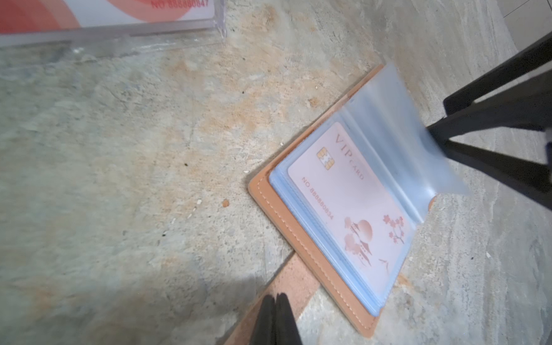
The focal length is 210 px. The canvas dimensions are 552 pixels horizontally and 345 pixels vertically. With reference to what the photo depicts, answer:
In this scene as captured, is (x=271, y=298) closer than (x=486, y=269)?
Yes

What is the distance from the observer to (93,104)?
8.4 centimetres

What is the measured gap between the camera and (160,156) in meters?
0.09

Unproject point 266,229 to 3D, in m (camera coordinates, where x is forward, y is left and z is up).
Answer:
(0.101, 0.005, -0.026)

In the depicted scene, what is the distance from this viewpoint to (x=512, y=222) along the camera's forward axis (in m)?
0.22

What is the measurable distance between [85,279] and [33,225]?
24 millimetres

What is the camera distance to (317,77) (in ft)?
0.47

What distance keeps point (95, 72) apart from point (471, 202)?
286mm

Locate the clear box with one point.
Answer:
(180, 32)

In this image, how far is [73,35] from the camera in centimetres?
8.7

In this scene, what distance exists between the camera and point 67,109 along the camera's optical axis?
80mm

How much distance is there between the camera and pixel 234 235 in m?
0.09

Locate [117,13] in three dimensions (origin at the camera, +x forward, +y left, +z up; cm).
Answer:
(9.2, 6.7, 6.3)

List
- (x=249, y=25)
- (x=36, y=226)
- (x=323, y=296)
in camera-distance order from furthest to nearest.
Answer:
(x=249, y=25), (x=323, y=296), (x=36, y=226)

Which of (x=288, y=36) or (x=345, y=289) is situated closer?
(x=345, y=289)

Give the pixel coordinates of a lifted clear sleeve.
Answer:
[399, 133]

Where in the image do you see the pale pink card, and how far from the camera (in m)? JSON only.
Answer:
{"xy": [348, 207], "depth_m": 0.123}

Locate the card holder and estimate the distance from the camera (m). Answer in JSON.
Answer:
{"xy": [318, 255], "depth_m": 0.107}

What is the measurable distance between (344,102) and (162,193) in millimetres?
124

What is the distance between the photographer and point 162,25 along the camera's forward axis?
0.10 metres

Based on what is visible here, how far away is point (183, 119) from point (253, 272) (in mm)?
73
